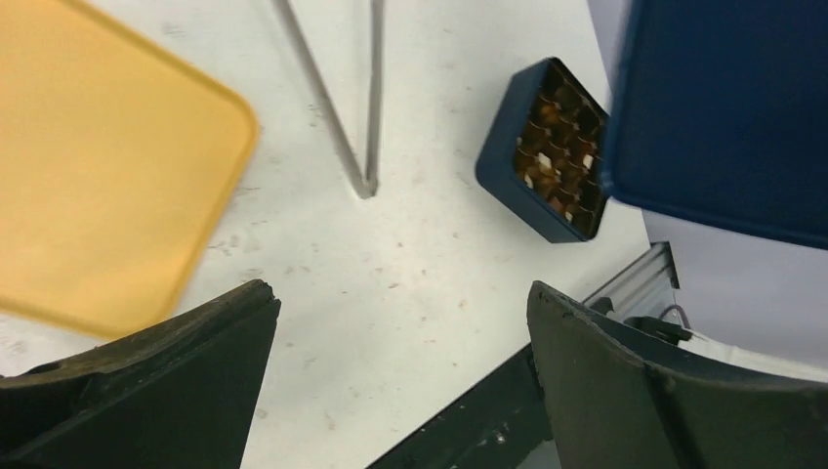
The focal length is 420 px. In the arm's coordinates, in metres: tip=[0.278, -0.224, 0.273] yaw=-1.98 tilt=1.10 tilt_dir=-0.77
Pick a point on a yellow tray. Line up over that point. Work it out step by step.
Yellow tray: pixel (128, 134)
Where the gripper would land: (237, 282)
Gap right in the picture ≈ -0.087 m
Gap up in the picture ≈ 0.115 m
Picture right, in the arm's axes = (cos(yaw), sin(yaw)) = (cos(-1.98), sin(-1.98)) = (-0.398, -0.917)
Picture up, in the arm's axes = (-sin(yaw), cos(yaw)) = (0.917, -0.398)
Move = gap right · picture right + gap up · picture up = -0.087 · (-0.398, -0.917) + 0.115 · (0.917, -0.398) = (0.140, 0.034) m
New position = tip + move = (0.278, -0.224) + (0.140, 0.034) = (0.418, -0.190) m
Distance to move = √(0.140² + 0.034²) = 0.144 m
Lined up already (within 0.02 m)? 0.144 ≥ 0.02, so no
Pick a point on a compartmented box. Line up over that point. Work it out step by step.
Compartmented box: pixel (539, 161)
Where the gripper would land: (237, 282)
Gap right in the picture ≈ 0.339 m
Gap up in the picture ≈ 0.151 m
Picture right, in the arm's axes = (cos(yaw), sin(yaw)) = (cos(-1.98), sin(-1.98)) = (-0.398, -0.917)
Picture up, in the arm's axes = (-sin(yaw), cos(yaw)) = (0.917, -0.398)
Move = gap right · picture right + gap up · picture up = 0.339 · (-0.398, -0.917) + 0.151 · (0.917, -0.398) = (0.004, -0.371) m
New position = tip + move = (0.278, -0.224) + (0.004, -0.371) = (0.282, -0.595) m
Distance to move = √(0.004² + (-0.371)²) = 0.371 m
Lined up already (within 0.02 m)? 0.371 ≥ 0.02, so no
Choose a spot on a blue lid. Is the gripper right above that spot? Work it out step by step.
Blue lid: pixel (717, 155)
Where the gripper would land: (237, 282)
Gap right in the picture ≈ 0.244 m
Gap up in the picture ≈ 0.087 m
Picture right, in the arm's axes = (cos(yaw), sin(yaw)) = (cos(-1.98), sin(-1.98)) = (-0.398, -0.917)
Picture up, in the arm's axes = (-sin(yaw), cos(yaw)) = (0.917, -0.398)
Move = gap right · picture right + gap up · picture up = 0.244 · (-0.398, -0.917) + 0.087 · (0.917, -0.398) = (-0.017, -0.258) m
New position = tip + move = (0.278, -0.224) + (-0.017, -0.258) = (0.261, -0.482) m
Distance to move = √((-0.017)² + (-0.258)²) = 0.259 m
Lined up (within 0.02 m)? 0.259 ≥ 0.02, so no
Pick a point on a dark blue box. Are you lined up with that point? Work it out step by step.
Dark blue box: pixel (498, 180)
Where the gripper would land: (237, 282)
Gap right in the picture ≈ 0.280 m
Gap up in the picture ≈ 0.121 m
Picture right, in the arm's axes = (cos(yaw), sin(yaw)) = (cos(-1.98), sin(-1.98)) = (-0.398, -0.917)
Picture up, in the arm's axes = (-sin(yaw), cos(yaw)) = (0.917, -0.398)
Move = gap right · picture right + gap up · picture up = 0.280 · (-0.398, -0.917) + 0.121 · (0.917, -0.398) = (0.000, -0.305) m
New position = tip + move = (0.278, -0.224) + (0.000, -0.305) = (0.278, -0.529) m
Distance to move = √(0.000² + (-0.305)²) = 0.305 m
Lined up (within 0.02 m)? 0.305 ≥ 0.02, so no
